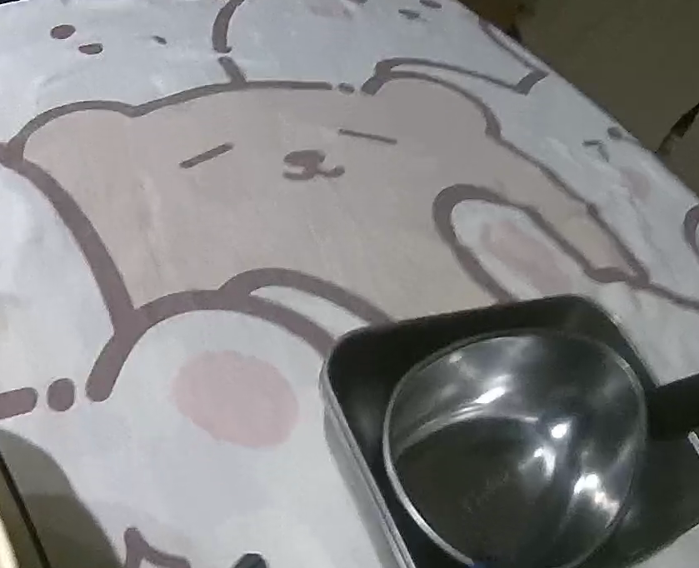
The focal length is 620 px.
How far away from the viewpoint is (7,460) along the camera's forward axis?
0.199m

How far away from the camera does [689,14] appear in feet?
6.984

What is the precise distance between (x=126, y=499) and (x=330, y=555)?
0.076 meters

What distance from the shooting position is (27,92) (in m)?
0.366

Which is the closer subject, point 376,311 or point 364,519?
point 364,519

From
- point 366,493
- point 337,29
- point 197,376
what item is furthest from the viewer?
point 337,29

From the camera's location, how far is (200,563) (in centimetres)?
19.0

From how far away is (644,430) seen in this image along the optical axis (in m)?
0.193

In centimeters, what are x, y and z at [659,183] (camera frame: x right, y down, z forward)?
(24.8, -9.3, 46.2)

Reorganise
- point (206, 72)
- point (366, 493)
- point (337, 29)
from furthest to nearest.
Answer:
point (337, 29) > point (206, 72) > point (366, 493)

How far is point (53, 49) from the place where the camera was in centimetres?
41.2

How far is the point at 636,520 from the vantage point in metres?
0.188

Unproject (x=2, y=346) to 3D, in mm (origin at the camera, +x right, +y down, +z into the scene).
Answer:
(-145, 19, 232)

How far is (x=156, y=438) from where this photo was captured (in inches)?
8.66

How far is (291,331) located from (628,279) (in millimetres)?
216

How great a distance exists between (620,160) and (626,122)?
2.383 meters

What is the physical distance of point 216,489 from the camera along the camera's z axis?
211 mm

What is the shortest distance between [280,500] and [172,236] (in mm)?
145

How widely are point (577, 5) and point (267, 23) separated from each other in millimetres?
2646

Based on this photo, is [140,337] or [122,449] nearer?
[122,449]

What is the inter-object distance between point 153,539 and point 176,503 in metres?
0.016

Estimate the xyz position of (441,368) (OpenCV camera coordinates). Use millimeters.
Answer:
(30, 27, 200)
